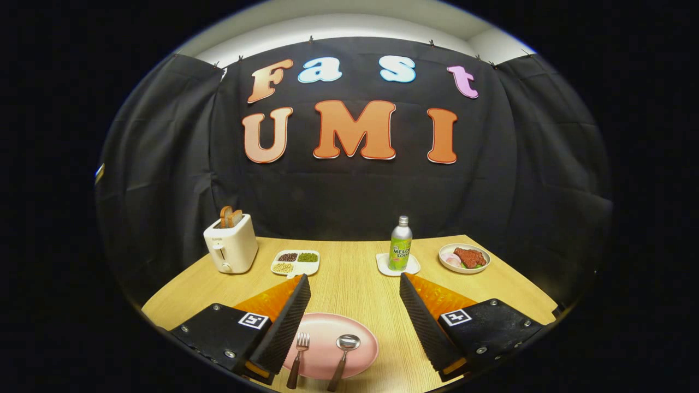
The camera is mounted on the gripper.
**Question:** closer one? pixel (360, 304) / pixel (285, 106)
Answer in a sentence.
**Answer:** Of pixel (360, 304) and pixel (285, 106), the one in front from the camera's view is pixel (360, 304).

**Question:** Depth check: is pixel (310, 332) in front of pixel (348, 105) from the camera's point of view? (yes/no)
**Answer:** yes

**Question:** Compared with pixel (488, 227), is pixel (324, 74) closer to the camera? (yes/no)
**Answer:** yes

